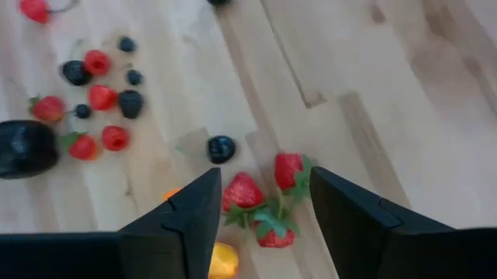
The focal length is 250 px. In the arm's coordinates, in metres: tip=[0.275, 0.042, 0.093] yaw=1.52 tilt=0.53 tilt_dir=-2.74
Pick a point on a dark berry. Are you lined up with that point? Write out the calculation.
Dark berry: pixel (221, 146)
Spot straight below the gripper: (289, 176)
Error right in the image ≈ -0.053 m
Error up in the image ≈ 0.023 m
Image right, in the arm's axes = (cos(yaw), sin(yaw)) = (cos(1.52), sin(1.52)) = (0.051, 0.999)
Image up, in the arm's axes = (-sin(yaw), cos(yaw)) = (-0.999, 0.051)
Move = error right × image right + error up × image up = -0.053 × (0.051, 0.999) + 0.023 × (-0.999, 0.051) = (-0.026, -0.052) m
New position = tip + move = (0.275, 0.042) + (-0.026, -0.052) = (0.249, -0.010) m
Distance to move = √((-0.026)² + (-0.052)²) = 0.058 m
Lined up (within 0.02 m)? 0.058 ≥ 0.02, so no
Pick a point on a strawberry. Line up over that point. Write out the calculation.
Strawberry: pixel (47, 108)
Spot straight below the gripper: (289, 176)
Error right in the image ≈ -0.235 m
Error up in the image ≈ 0.063 m
Image right, in the arm's axes = (cos(yaw), sin(yaw)) = (cos(1.52), sin(1.52)) = (0.051, 0.999)
Image up, in the arm's axes = (-sin(yaw), cos(yaw)) = (-0.999, 0.051)
Move = error right × image right + error up × image up = -0.235 × (0.051, 0.999) + 0.063 × (-0.999, 0.051) = (-0.075, -0.232) m
New position = tip + move = (0.275, 0.042) + (-0.075, -0.232) = (0.200, -0.190) m
Distance to move = √((-0.075)² + (-0.232)²) = 0.244 m
Already lined up (within 0.02 m)? 0.244 ≥ 0.02, so no
